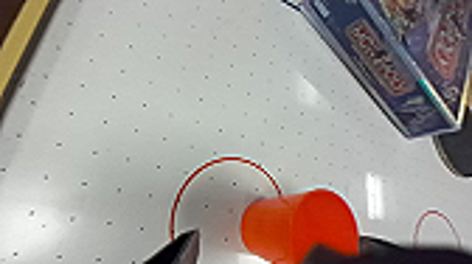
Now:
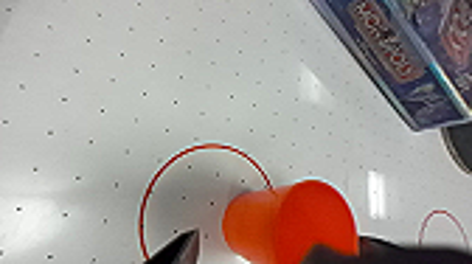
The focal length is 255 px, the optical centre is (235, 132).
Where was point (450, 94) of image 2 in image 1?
[439, 106]
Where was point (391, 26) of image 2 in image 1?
[384, 47]
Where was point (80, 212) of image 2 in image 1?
[120, 220]
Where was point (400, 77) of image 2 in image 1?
[393, 91]
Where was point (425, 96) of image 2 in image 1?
[416, 108]
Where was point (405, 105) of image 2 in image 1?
[399, 116]
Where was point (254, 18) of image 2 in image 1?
[261, 42]
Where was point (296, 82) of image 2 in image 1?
[300, 99]
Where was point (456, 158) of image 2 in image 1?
[447, 163]
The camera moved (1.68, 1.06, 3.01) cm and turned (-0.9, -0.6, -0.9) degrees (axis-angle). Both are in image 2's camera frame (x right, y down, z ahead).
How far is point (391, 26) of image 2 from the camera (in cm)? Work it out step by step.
Same point in image 1: (384, 47)
Lens distortion: small
Corrected for the turn = (384, 47) rotated by (0.9, 0.6, 0.9) degrees = (390, 44)
Shift in y = 44 - 26 = 18 px
Pixels from centre = 44 - 132 = -88 px
Depth = (focal length × move down - pixels from centre × move ahead) / shift = (255 × 1.06 - (-88) × 3.01) / 18 = (270.3 - (-264.88)) / 18 = 535.18 / 18 = 29.7 cm
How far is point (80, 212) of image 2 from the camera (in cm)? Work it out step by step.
Same point in image 1: (120, 220)
Lens distortion: small
Corrected for the turn = (120, 220) rotated by (0.9, 0.6, 0.9) degrees = (122, 213)
Shift in x = 122 - 80 = 42 px
Pixels from centre = 122 - 235 = -113 px
Depth = (focal length × move right - pixels from centre × move ahead) / shift = (255 × 1.68 - (-113) × 3.01) / 42 = (428.4 - (-340.13)) / 42 = 768.53 / 42 = 18.3 cm
